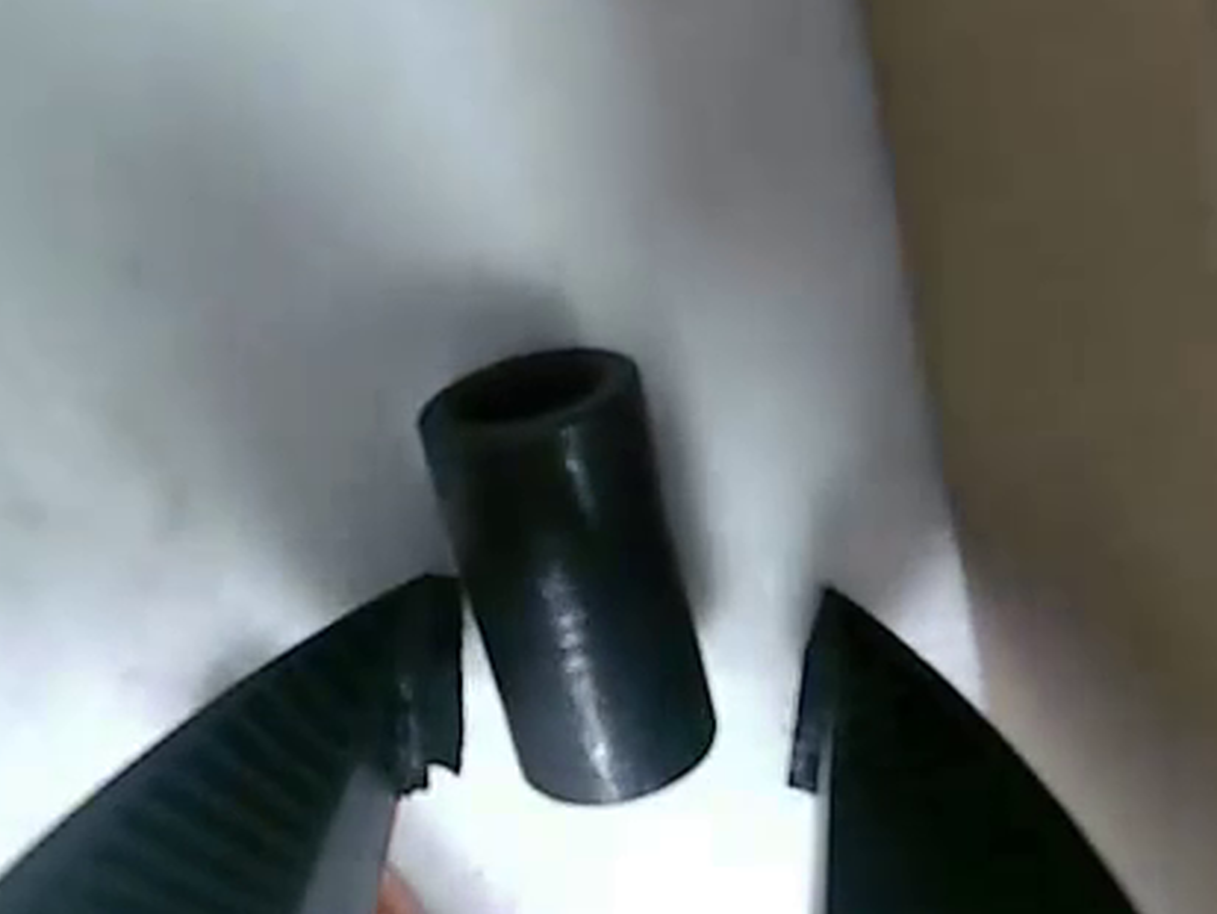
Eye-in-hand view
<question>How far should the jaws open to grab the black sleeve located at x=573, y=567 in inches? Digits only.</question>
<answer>0.8</answer>
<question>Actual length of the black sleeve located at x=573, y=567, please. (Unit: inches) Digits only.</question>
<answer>1.6</answer>
